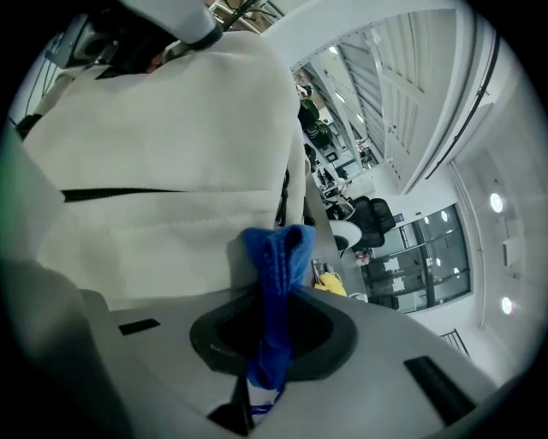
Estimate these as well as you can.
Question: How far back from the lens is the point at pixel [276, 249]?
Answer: 90mm

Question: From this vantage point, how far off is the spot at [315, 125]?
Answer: 1153mm

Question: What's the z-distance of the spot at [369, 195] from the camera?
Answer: 4372mm

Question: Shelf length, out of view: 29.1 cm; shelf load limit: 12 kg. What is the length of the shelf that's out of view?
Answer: 29.1 cm

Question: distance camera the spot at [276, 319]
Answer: 83mm

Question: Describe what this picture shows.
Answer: A tilted fisheye view from a gripper shows a piece of fabric held near a large pale object with a dark slit, with a bright indoor room, a dark chair and ceiling lights in the background.

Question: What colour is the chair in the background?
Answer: The chair in the background is black.

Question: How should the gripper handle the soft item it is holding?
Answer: Keep a gentle but firm grip on it so it doesn't slip, and avoid snagging it on anything nearby.

